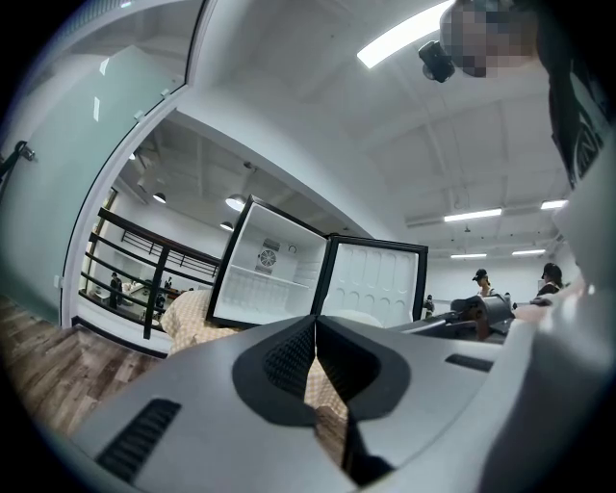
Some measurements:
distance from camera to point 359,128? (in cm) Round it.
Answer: 213 centimeters
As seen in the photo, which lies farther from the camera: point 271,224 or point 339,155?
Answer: point 339,155
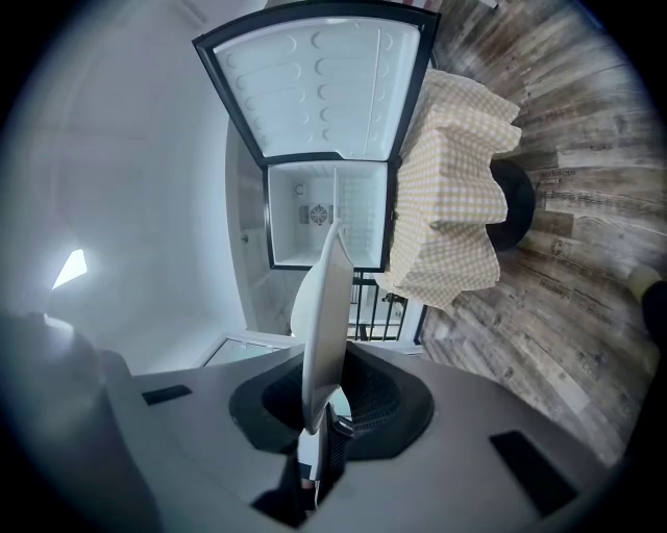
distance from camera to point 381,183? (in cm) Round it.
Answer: 51 centimeters
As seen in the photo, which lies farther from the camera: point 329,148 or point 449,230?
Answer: point 329,148
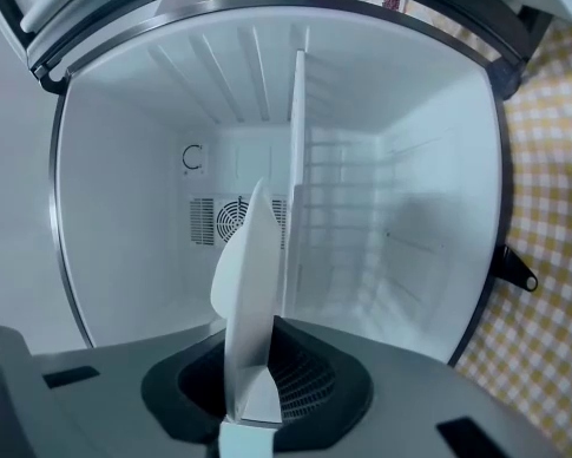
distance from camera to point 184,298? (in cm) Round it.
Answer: 32 centimeters
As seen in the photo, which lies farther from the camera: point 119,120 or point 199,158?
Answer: point 199,158
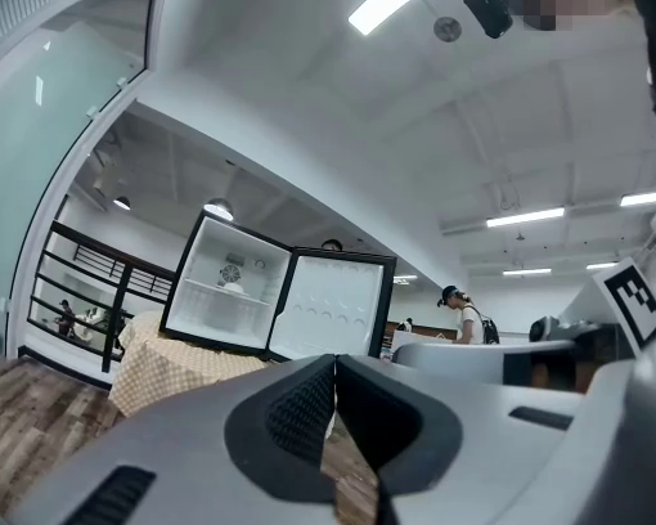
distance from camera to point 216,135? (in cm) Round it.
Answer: 142 centimeters
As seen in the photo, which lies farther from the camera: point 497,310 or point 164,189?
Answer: point 497,310
